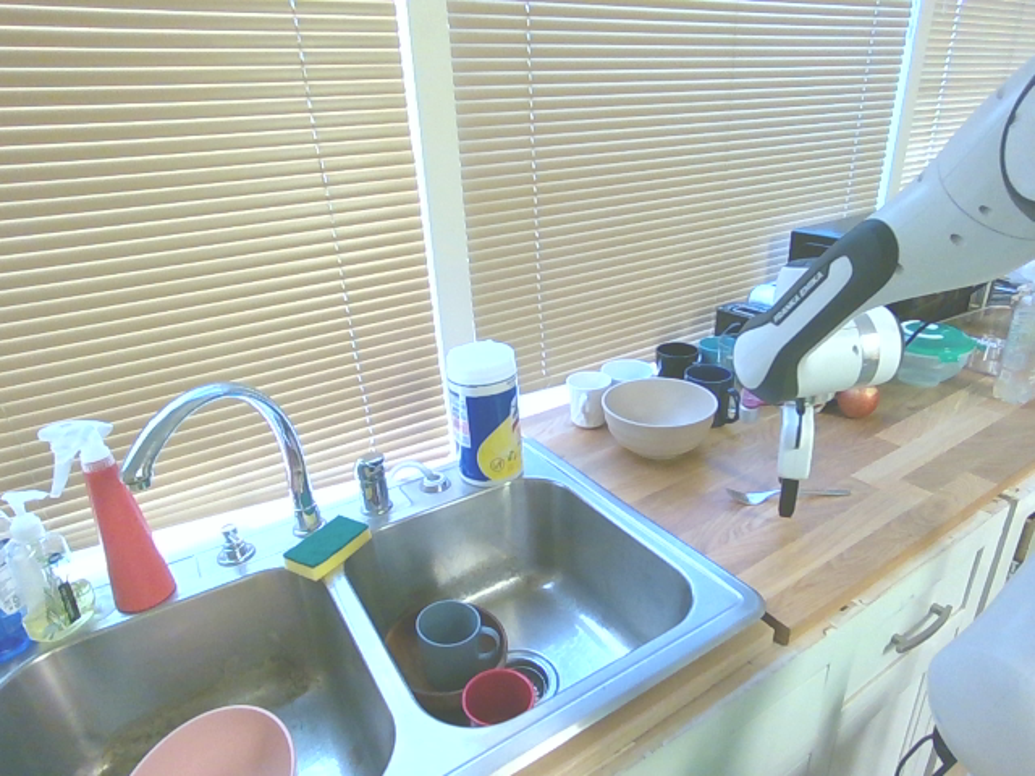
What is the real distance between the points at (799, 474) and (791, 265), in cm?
25.3
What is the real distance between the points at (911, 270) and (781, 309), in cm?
13.3
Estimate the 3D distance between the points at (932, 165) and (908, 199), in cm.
2.9
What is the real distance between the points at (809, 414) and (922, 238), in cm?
32.5
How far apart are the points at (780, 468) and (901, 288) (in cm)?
31.6
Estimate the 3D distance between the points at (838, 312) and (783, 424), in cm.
24.1
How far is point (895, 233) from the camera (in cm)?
51.9
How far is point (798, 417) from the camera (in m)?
0.761
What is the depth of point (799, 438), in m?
0.761
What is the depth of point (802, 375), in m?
0.666
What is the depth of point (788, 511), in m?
0.871
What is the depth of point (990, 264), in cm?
49.0
